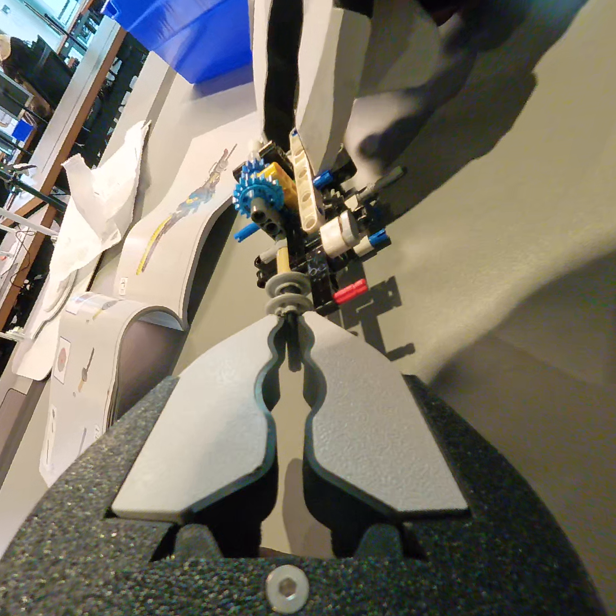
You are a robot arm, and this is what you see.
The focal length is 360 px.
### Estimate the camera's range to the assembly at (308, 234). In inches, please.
6.1 in

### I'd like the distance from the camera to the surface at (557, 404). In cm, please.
11.1 cm

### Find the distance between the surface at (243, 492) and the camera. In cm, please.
6.4 cm

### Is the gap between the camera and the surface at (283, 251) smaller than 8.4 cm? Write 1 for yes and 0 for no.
0

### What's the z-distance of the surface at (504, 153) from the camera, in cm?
16.1 cm

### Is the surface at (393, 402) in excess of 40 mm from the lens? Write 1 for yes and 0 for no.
1

